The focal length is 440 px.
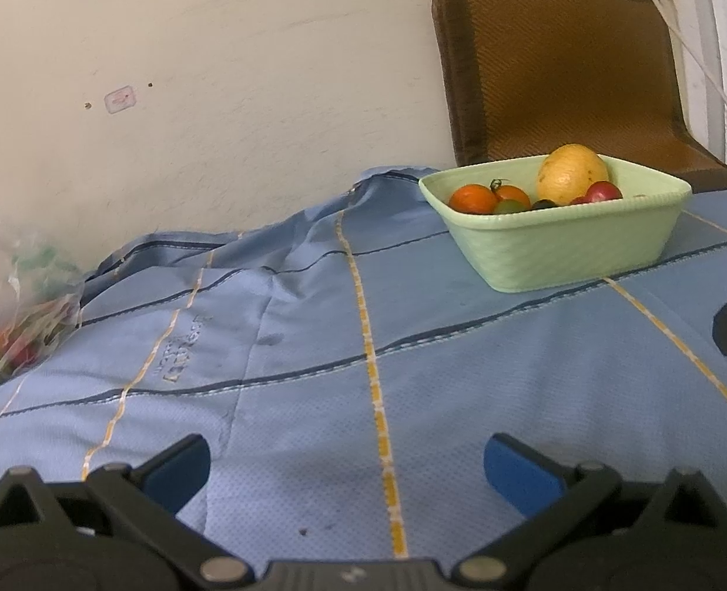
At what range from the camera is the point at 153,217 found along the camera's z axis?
1.469 ft

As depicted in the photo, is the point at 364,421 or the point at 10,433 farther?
the point at 10,433

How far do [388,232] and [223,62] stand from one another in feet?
0.816

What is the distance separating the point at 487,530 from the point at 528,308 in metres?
0.139

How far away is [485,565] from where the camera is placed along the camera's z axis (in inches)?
2.28

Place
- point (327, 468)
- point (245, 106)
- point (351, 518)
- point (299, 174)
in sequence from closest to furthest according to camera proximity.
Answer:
1. point (351, 518)
2. point (327, 468)
3. point (245, 106)
4. point (299, 174)

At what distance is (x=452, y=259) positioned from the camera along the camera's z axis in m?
0.317

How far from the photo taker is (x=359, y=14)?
1.284 feet

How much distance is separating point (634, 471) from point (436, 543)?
75 mm

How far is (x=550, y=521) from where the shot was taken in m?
0.067

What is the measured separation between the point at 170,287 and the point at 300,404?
0.257 meters

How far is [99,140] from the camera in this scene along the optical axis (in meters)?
0.397

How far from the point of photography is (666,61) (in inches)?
17.02

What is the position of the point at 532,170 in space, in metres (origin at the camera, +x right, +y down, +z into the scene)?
(0.149, -0.113, 0.358)

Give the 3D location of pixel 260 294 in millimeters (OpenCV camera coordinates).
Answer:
(-79, -2, 333)

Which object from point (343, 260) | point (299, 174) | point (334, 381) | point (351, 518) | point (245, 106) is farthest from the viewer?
point (299, 174)

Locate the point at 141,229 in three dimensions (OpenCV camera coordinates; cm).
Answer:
(-25.0, -8.0, 45.0)

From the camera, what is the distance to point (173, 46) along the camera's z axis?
1.221ft

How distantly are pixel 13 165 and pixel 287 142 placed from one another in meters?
0.337

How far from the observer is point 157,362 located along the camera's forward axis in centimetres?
27.1

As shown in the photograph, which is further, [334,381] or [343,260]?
[343,260]

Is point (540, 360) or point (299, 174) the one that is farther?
point (299, 174)

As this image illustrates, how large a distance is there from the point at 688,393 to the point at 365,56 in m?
0.417
